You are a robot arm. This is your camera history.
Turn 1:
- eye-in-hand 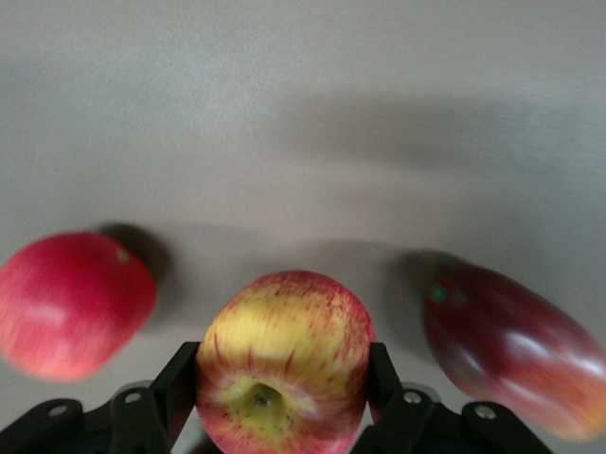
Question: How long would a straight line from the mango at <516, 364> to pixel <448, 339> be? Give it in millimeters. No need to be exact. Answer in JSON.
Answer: {"answer_mm": 32}

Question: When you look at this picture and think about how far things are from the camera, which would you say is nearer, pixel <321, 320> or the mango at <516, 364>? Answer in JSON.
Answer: {"answer": "pixel <321, 320>"}

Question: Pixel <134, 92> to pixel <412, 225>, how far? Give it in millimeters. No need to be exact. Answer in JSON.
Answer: {"answer_mm": 173}

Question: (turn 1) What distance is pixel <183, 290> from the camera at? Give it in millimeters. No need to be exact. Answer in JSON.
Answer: {"answer_mm": 235}

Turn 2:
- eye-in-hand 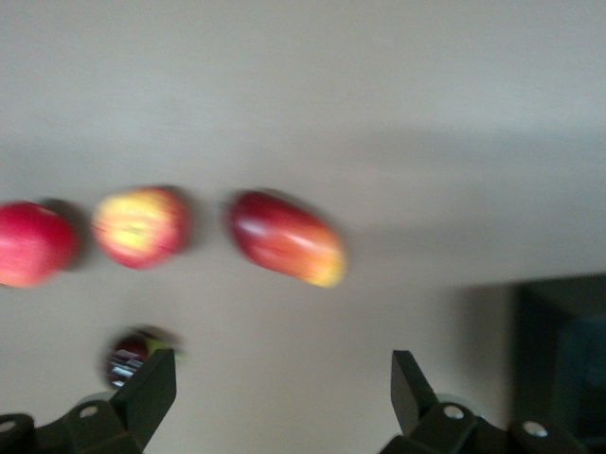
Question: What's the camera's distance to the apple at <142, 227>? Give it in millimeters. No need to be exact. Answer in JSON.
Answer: {"answer_mm": 317}

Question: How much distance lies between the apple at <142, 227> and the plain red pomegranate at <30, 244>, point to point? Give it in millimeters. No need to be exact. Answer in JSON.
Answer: {"answer_mm": 103}

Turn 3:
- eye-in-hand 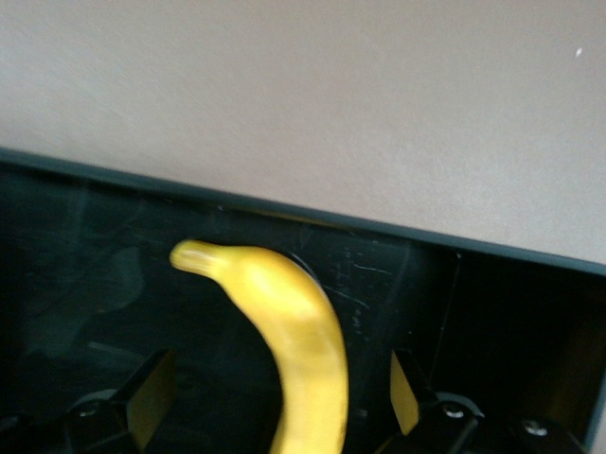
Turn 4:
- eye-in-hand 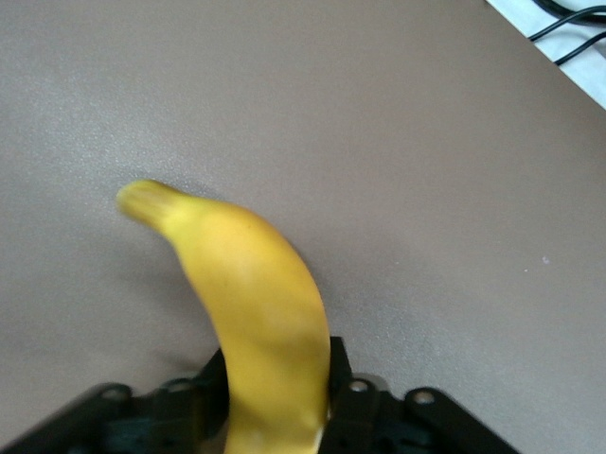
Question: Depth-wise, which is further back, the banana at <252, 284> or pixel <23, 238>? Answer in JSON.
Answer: {"answer": "pixel <23, 238>"}

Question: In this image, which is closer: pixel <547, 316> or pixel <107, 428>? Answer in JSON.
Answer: {"answer": "pixel <107, 428>"}

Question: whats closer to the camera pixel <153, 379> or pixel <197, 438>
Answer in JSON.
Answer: {"answer": "pixel <197, 438>"}

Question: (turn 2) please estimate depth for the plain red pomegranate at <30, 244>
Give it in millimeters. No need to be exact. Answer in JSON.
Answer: {"answer_mm": 322}

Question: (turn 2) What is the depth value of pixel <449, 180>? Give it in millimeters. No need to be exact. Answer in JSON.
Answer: {"answer_mm": 368}

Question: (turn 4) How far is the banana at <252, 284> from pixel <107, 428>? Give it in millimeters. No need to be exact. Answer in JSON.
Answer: {"answer_mm": 55}

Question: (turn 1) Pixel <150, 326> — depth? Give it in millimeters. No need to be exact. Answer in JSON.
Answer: {"answer_mm": 246}

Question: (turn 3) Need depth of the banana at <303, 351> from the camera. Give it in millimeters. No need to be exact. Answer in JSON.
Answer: {"answer_mm": 179}

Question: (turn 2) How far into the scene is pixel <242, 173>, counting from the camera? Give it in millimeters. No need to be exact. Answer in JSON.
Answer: {"answer_mm": 364}

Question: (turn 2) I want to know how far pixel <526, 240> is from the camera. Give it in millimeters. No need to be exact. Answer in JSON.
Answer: {"answer_mm": 386}

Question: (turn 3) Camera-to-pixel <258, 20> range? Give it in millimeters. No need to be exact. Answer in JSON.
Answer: {"answer_mm": 194}

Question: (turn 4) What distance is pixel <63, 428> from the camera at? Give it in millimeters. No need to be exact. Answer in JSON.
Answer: {"answer_mm": 96}

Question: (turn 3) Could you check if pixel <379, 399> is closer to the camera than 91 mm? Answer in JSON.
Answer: {"answer": false}

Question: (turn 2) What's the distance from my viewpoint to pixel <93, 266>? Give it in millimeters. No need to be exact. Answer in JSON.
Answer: {"answer_mm": 389}

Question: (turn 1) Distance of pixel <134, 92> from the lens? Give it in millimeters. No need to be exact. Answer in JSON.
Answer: {"answer_mm": 200}

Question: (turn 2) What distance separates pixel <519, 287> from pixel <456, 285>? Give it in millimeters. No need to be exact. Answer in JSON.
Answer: {"answer_mm": 68}

